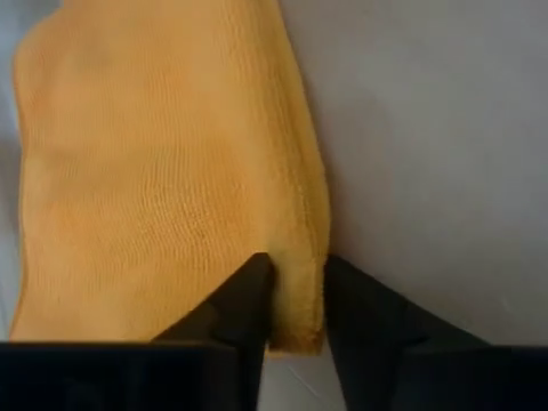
The point at (x=456, y=266) is how far from the point at (x=492, y=22) in inches?
2.6 inches
Who's farther from the camera here, the point at (x=444, y=35) or the point at (x=394, y=386)?
the point at (x=444, y=35)
Give the depth of the point at (x=231, y=62) relative to the camera. I need it in inches.
4.9 inches
Find the depth of the point at (x=456, y=266). I need it in inches.
3.7 inches
Give me the depth of the point at (x=492, y=22). I need it in inches.
4.0 inches
Camera-wise, the point at (x=95, y=161) or the point at (x=397, y=25), which is closer?
the point at (x=397, y=25)
How far is it from the point at (x=397, y=25) over to the point at (x=444, y=35) in inches?
0.6 inches
